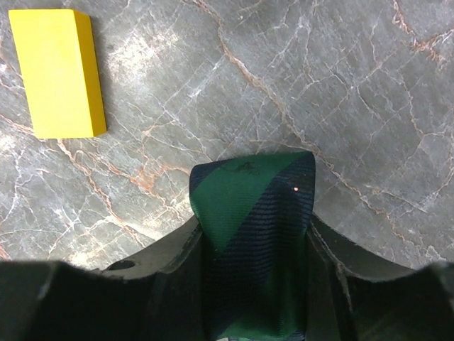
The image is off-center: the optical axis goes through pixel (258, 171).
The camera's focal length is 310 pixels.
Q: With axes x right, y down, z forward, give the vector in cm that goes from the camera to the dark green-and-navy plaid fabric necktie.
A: [-0.3, 0.7, 11.1]
